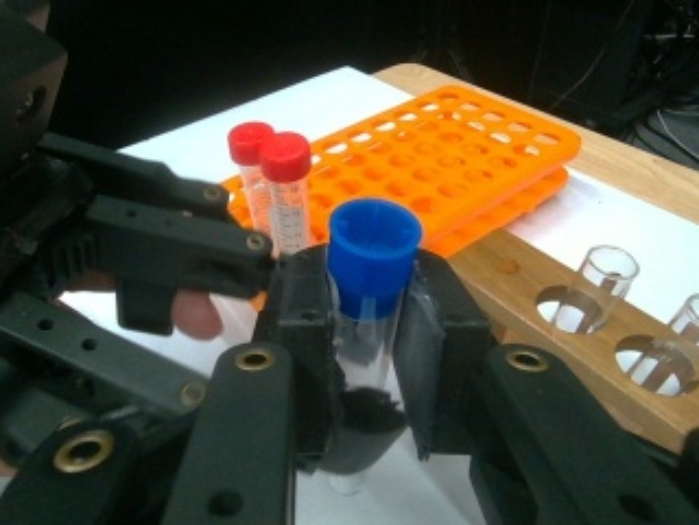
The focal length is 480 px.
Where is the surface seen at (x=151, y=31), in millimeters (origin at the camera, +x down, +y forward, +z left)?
(-452, 900, 388)

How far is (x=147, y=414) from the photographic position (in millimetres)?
92

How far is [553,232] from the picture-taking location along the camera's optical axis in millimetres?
329

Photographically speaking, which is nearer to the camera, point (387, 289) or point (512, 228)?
point (387, 289)

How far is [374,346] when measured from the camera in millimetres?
84

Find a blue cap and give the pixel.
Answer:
(374, 246)

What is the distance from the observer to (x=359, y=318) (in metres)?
0.079

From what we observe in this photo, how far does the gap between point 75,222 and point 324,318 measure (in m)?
0.092

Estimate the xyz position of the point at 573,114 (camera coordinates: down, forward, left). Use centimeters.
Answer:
(-44.9, 149.0, -67.9)

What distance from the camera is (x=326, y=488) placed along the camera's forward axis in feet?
0.694

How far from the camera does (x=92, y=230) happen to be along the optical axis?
0.123 meters

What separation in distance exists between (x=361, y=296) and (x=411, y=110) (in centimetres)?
31.9

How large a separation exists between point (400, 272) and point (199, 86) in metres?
1.096

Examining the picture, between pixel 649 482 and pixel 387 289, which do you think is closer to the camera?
pixel 649 482

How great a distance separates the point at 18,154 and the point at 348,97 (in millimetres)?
413

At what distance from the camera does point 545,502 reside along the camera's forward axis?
0.050 m

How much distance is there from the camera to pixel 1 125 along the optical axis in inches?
4.19

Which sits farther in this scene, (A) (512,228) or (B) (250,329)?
(A) (512,228)
